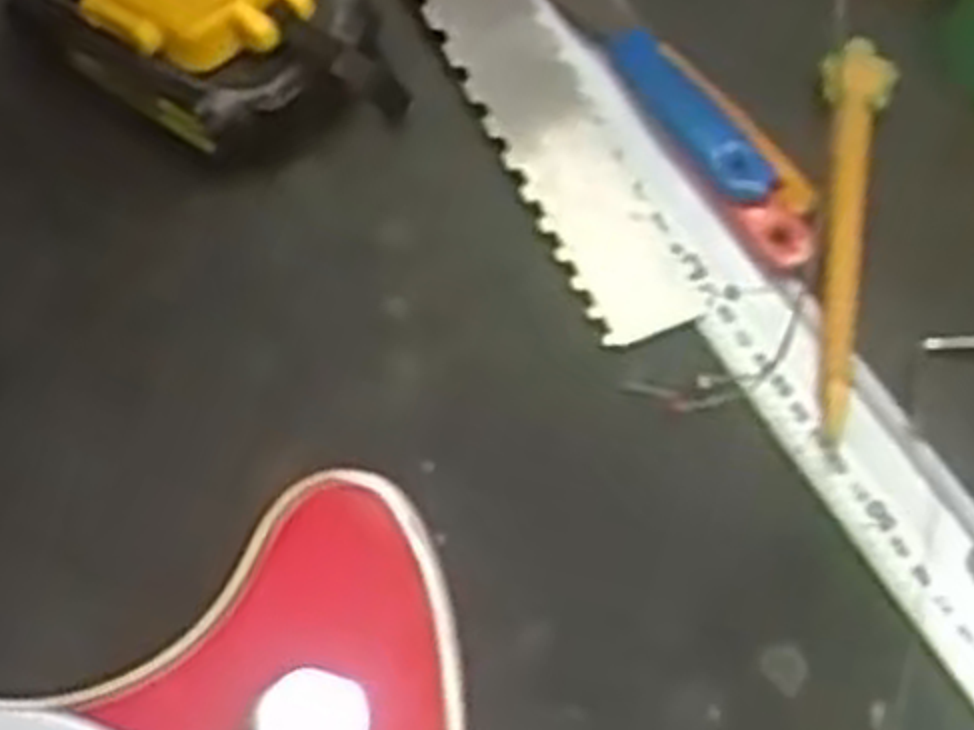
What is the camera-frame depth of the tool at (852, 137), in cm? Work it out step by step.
Edge pixels: (844, 42), (839, 444)
Actual span across the line of sight ≈ 12.6 cm
Span in pixels = √((844 − 839)² + (444 − 42)²) = 402 px
Focal length ≈ 1510 px
Distance from the camera = focal length × actual span / span in pixels = 1510 × 12.6 / 402 = 47.3 cm
